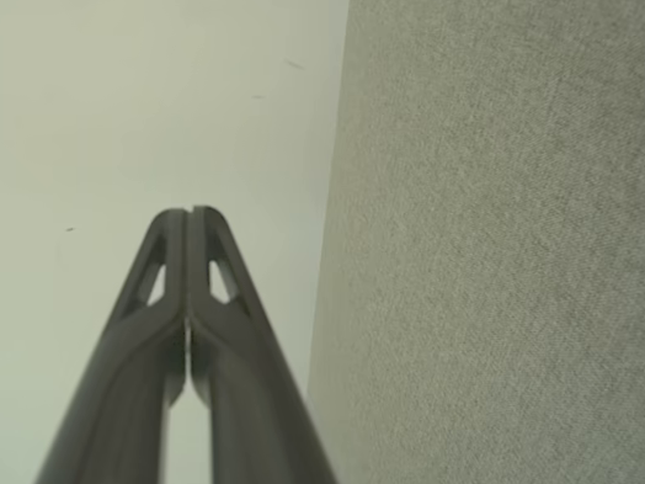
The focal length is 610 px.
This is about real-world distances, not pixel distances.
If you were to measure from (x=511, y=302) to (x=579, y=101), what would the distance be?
3.10 inches

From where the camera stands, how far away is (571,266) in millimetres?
210

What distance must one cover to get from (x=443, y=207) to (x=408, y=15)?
10.8 centimetres

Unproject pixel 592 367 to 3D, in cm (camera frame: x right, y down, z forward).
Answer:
(8.2, 3.8, 20.4)

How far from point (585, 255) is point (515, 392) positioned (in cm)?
6.6

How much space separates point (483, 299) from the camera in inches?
10.32

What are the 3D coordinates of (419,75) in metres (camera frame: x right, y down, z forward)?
(0.048, -0.084, 0.313)

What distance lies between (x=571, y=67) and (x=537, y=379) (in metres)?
0.11

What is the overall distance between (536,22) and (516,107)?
0.03 metres

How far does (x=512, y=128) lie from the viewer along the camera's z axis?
236 millimetres

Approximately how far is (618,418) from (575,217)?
61 millimetres

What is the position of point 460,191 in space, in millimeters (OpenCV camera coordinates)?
(59, -22, 276)

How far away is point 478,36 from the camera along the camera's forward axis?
25.5 cm

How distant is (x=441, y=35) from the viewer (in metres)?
0.29

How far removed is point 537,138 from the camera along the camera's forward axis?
22.2cm

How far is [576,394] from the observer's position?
0.21 meters

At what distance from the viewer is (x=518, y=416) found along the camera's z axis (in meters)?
0.24

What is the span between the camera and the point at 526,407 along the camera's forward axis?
0.785ft
